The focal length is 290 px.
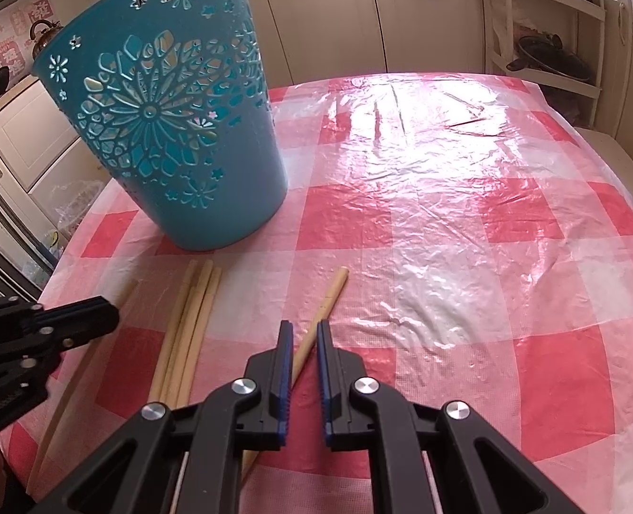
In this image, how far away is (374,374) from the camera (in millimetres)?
113

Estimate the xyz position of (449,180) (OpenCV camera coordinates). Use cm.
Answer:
(8.8, -5.1, 17.5)

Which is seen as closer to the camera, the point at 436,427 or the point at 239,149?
the point at 436,427

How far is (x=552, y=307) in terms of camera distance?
106mm

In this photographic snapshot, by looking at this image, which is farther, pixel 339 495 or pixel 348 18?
pixel 348 18

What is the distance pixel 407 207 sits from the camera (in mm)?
168

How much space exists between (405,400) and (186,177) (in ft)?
0.448

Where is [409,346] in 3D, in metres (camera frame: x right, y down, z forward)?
(0.040, 0.038, 0.118)

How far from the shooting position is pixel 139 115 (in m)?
0.099

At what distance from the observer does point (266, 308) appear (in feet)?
0.478

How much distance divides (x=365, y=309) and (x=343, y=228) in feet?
0.176

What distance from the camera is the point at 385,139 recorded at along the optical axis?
218 mm

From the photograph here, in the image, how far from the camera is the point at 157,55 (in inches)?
3.29

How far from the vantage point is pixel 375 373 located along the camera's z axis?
113 mm

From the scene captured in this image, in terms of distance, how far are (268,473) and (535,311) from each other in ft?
0.456

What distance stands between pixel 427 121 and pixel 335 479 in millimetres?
262

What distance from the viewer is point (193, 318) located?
0.149 m

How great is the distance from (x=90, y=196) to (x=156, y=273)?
885mm

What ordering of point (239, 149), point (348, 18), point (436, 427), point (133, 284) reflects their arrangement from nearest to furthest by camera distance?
point (436, 427)
point (239, 149)
point (133, 284)
point (348, 18)

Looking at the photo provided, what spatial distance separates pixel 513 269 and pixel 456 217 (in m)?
0.046

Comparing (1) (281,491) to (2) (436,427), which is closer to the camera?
(2) (436,427)

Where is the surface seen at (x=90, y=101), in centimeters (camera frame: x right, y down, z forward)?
(-9.8, -6.9, 8.5)

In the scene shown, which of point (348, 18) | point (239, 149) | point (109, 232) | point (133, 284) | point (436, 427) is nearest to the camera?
point (436, 427)
